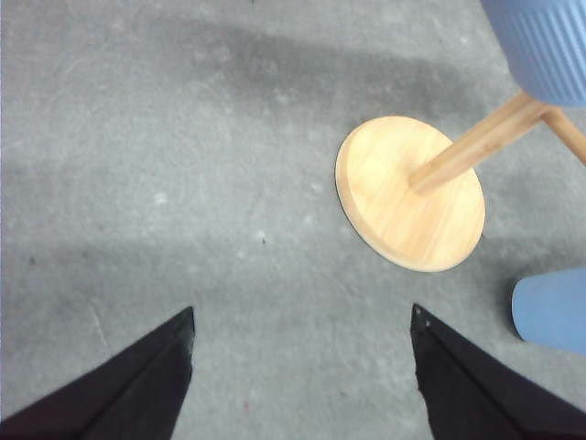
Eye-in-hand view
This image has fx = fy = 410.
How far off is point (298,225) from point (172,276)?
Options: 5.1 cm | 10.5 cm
10.5 cm

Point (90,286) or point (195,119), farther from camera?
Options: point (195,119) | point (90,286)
point (195,119)

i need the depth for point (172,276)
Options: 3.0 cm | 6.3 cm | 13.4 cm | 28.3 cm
28.3 cm

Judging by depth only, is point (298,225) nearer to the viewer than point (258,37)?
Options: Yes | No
Yes

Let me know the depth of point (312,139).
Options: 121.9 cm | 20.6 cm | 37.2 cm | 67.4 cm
37.2 cm

